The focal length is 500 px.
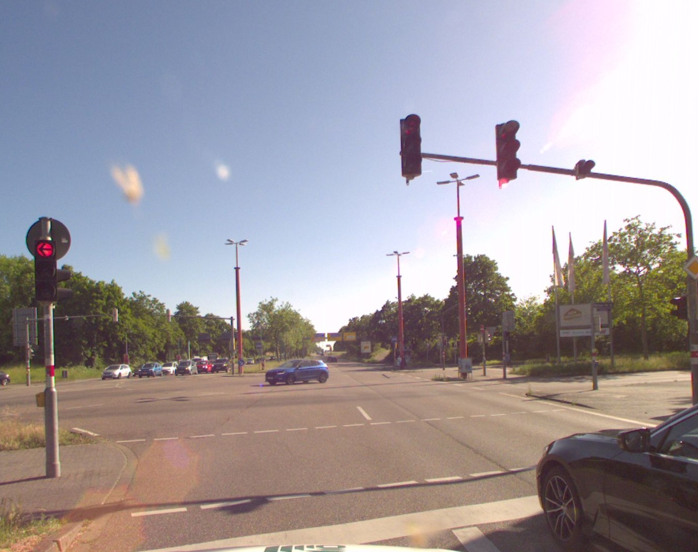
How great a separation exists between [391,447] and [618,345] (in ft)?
240

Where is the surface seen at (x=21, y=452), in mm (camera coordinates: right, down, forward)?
(-5732, 3008, 7896)

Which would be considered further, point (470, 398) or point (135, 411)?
point (470, 398)

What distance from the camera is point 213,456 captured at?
7.44 meters

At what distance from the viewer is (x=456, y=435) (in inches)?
378

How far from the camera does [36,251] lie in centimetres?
666

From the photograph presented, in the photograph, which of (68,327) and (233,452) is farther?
(68,327)

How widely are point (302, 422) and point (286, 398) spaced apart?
639cm

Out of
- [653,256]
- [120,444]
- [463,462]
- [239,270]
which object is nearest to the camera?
[463,462]

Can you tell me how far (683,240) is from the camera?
36.6 meters

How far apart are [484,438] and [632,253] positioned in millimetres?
33217

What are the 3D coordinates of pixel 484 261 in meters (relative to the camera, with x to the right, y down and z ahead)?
(17.40, -1.54, 69.22)

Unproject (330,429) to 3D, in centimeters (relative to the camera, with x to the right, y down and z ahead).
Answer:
(-40, 326, 1049)

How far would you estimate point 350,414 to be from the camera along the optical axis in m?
13.0

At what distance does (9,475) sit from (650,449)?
7391 mm

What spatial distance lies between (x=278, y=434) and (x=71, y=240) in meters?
5.37

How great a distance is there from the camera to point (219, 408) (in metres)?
14.9

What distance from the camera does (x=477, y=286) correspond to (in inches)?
2615

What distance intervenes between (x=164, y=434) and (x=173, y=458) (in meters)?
2.73

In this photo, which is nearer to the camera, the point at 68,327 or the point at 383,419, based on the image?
the point at 383,419

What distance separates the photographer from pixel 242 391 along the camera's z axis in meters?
22.3

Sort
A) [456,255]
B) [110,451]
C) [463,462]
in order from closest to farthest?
[463,462] → [110,451] → [456,255]

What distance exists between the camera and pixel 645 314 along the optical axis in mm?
39623
